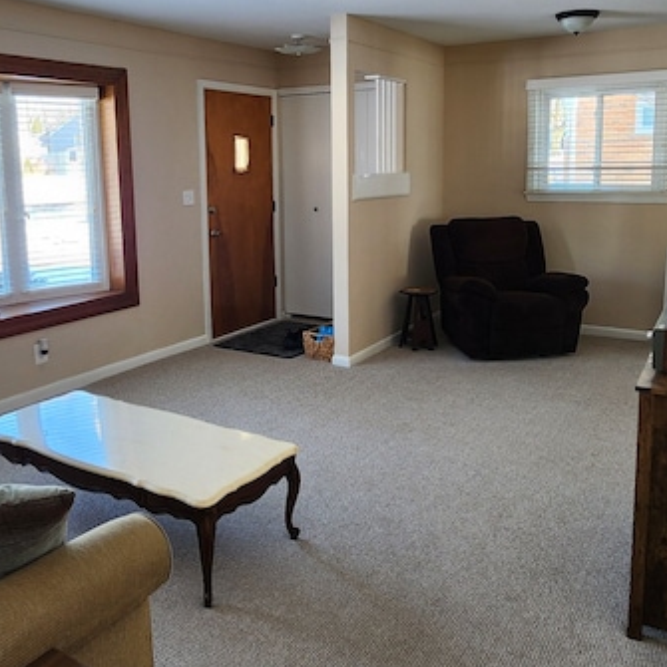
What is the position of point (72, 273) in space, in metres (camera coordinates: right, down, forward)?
(-1.76, -0.41, 4.62)

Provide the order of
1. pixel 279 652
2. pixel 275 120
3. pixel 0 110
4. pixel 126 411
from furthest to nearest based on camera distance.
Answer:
pixel 275 120
pixel 0 110
pixel 126 411
pixel 279 652

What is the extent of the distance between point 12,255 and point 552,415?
132 inches

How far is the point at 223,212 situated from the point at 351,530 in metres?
3.38

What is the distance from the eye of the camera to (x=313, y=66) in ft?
19.0

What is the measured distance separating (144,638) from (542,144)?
16.3 feet

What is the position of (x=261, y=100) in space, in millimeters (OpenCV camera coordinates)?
(-618, -2004, 5762)

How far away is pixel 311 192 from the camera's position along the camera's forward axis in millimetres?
6070

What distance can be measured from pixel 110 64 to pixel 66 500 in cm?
371

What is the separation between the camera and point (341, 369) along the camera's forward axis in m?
4.88

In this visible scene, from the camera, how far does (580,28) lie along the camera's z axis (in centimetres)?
453

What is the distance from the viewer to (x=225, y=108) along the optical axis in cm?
540

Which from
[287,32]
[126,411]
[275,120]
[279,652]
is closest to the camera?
[279,652]

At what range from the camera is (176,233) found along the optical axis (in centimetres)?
514

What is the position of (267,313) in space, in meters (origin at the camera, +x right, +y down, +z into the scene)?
(-0.60, -0.20, 6.26)

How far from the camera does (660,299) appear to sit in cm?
543

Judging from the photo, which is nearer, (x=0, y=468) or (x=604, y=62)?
(x=0, y=468)

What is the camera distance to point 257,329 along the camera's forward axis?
605cm

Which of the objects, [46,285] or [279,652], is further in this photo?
[46,285]

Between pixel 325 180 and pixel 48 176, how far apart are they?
7.95ft

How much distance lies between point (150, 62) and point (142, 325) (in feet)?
6.10

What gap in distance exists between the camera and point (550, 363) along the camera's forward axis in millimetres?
4970

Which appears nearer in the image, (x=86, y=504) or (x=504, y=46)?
(x=86, y=504)
